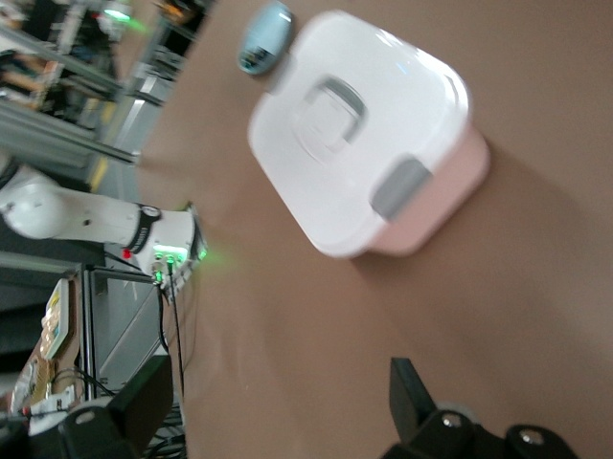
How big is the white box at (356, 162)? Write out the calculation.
Physical size ≈ 24.9 cm
Endpoints: (310, 240), (424, 52)
Apparent size = √((424 − 310)² + (240 − 52)²) = 220 px
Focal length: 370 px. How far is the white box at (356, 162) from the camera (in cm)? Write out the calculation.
Distance from the camera = focal length × physical size ÷ apparent size = 370 × 24.9 ÷ 220 = 41.9 cm
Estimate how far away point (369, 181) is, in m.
0.42
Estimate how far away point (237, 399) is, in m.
0.70
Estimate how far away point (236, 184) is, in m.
0.90
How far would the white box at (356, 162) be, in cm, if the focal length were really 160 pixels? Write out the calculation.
Distance from the camera = focal length × physical size ÷ apparent size = 160 × 24.9 ÷ 220 = 18.1 cm
